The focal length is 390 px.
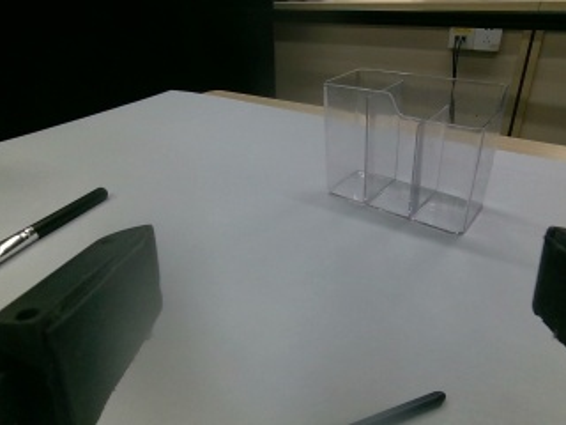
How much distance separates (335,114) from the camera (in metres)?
0.306

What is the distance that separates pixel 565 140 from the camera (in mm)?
1284

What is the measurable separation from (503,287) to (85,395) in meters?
0.240

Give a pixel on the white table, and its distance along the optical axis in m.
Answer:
(275, 293), 0.250 m

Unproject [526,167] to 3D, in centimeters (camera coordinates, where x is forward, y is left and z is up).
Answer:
(36.6, -24.3, 4.5)

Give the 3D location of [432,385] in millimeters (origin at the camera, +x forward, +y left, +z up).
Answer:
(184, -74, -85)

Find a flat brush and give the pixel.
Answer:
[20,239]

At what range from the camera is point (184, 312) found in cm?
24.4

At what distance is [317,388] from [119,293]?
145 mm

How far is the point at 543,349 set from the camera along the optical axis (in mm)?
192

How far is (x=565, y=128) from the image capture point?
126.8cm

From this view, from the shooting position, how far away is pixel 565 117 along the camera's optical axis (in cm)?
125.4

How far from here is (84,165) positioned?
1.497ft

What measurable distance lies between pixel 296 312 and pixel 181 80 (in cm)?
105.9

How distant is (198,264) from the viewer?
283 millimetres

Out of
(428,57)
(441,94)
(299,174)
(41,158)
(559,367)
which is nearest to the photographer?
(559,367)

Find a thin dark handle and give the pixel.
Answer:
(400, 408)

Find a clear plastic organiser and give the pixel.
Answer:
[409, 149]

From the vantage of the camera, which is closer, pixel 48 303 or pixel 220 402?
pixel 48 303

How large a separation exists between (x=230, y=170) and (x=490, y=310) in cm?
28.3

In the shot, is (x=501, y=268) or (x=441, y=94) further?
(x=441, y=94)
